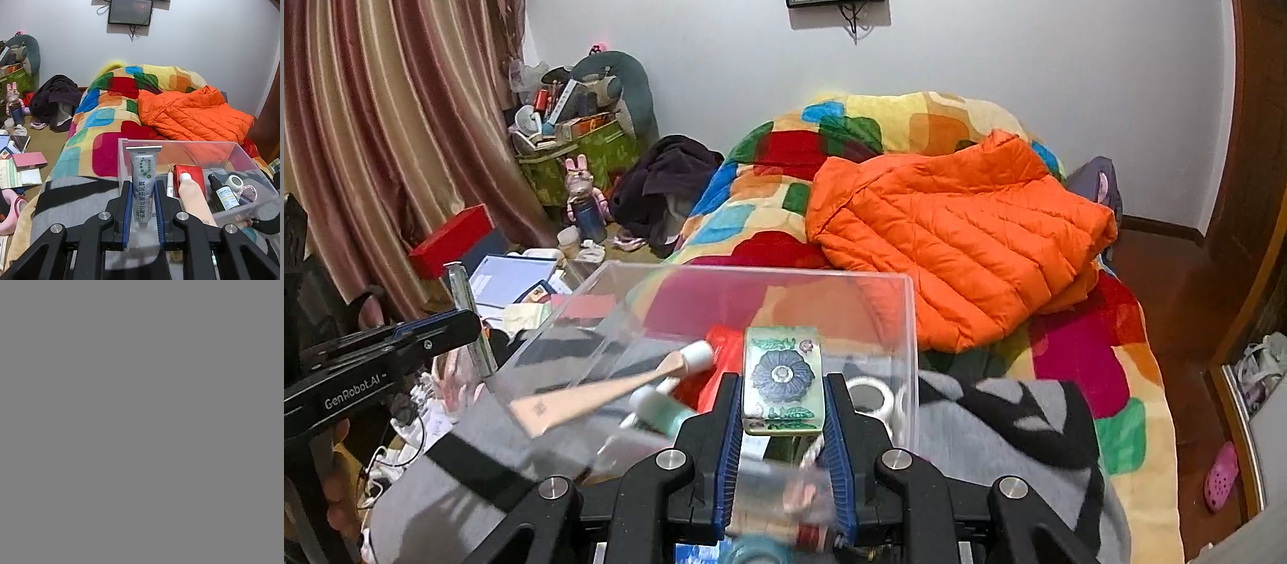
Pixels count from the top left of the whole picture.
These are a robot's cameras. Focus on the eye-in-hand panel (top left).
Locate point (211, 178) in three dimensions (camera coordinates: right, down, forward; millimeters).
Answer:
(136, 72, 275)

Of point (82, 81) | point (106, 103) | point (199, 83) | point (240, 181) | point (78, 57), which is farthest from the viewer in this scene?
point (82, 81)

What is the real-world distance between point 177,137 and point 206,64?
1.517 meters

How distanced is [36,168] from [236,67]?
220.5 centimetres

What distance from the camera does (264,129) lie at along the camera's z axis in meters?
1.838

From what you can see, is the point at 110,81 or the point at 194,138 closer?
the point at 194,138

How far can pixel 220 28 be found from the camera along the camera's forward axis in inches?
50.55

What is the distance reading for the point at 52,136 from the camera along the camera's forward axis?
75.9 centimetres

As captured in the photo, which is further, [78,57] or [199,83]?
[78,57]

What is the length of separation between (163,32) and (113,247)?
1732 mm

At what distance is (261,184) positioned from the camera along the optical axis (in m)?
0.222

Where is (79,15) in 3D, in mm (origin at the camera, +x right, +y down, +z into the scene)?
(-602, -1225, 1123)

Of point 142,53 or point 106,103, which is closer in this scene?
point 106,103

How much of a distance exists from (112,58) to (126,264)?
167.5 cm

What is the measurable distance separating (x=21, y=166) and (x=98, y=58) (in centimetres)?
134.4

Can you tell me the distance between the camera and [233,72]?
1633 mm

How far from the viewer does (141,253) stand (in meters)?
0.173

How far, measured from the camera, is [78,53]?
1376 mm

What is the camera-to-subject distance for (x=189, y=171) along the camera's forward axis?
281mm

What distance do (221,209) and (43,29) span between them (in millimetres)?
1917

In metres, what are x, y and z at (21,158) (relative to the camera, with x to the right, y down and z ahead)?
(-0.485, 0.072, 0.518)

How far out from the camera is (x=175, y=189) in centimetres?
26.8

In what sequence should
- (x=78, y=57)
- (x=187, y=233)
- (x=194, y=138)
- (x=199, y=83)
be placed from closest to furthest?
(x=187, y=233), (x=194, y=138), (x=199, y=83), (x=78, y=57)
